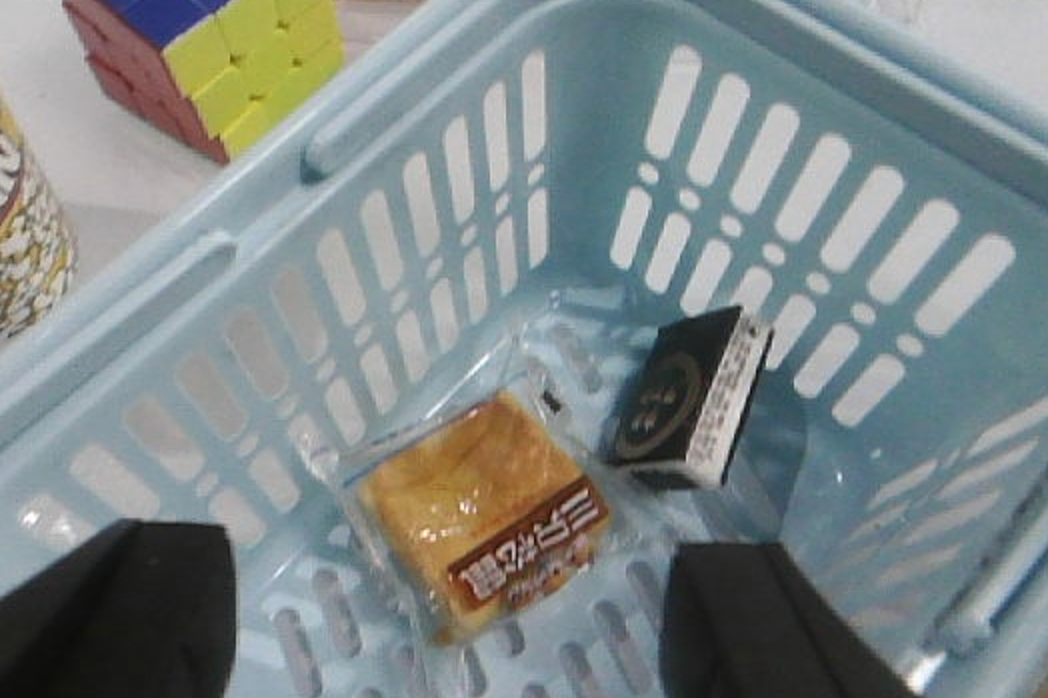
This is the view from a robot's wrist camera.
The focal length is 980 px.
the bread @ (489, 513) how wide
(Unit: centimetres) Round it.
About 7 centimetres.
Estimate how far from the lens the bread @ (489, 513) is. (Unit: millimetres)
About 355 millimetres.
